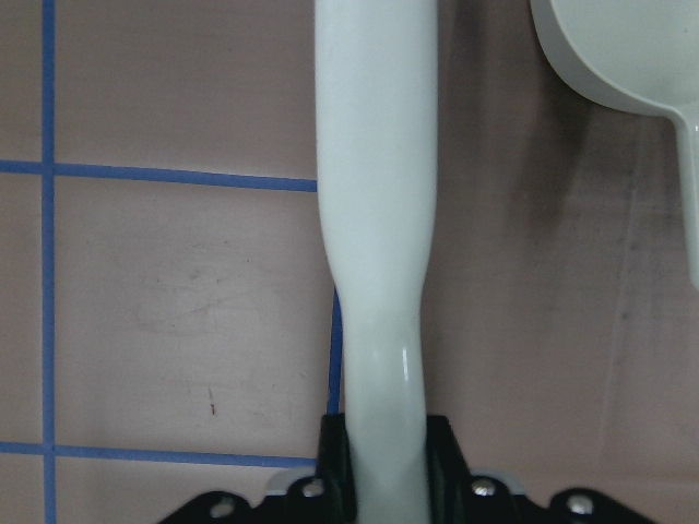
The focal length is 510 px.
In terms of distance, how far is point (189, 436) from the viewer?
1.427ft

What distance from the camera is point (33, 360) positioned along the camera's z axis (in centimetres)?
42.3

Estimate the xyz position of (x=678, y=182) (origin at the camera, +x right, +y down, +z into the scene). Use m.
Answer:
(0.273, -0.068, 0.422)

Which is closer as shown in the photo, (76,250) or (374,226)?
(374,226)

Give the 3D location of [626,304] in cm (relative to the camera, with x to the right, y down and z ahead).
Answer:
(23.4, 3.4, 43.3)

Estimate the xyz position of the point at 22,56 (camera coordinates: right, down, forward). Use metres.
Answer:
(-0.258, -0.163, 0.394)

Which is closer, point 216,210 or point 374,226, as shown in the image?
point 374,226

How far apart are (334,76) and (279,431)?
351 mm

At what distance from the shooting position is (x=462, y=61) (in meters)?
0.41

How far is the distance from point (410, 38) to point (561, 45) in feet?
0.86

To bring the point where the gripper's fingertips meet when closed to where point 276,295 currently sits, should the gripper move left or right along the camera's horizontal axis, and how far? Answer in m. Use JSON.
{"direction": "left", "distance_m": 0.075}

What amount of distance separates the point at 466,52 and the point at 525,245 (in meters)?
0.16

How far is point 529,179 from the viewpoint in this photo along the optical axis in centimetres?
41.8

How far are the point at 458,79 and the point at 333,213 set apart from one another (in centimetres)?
29.7

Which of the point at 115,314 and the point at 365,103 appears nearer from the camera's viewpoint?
the point at 365,103

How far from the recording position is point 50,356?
0.42m

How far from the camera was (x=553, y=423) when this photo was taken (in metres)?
0.44

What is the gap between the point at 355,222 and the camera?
15.3 cm

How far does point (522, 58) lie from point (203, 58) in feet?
0.83

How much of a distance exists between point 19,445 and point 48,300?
0.430ft

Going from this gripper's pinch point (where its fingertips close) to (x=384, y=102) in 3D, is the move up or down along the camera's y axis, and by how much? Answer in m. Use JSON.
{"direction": "up", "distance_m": 0.106}

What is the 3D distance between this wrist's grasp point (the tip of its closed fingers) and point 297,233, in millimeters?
276

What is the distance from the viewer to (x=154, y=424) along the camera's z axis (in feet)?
1.42

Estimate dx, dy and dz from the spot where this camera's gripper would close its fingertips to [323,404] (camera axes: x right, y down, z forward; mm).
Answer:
(-37, 63, 275)

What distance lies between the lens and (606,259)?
1.403ft
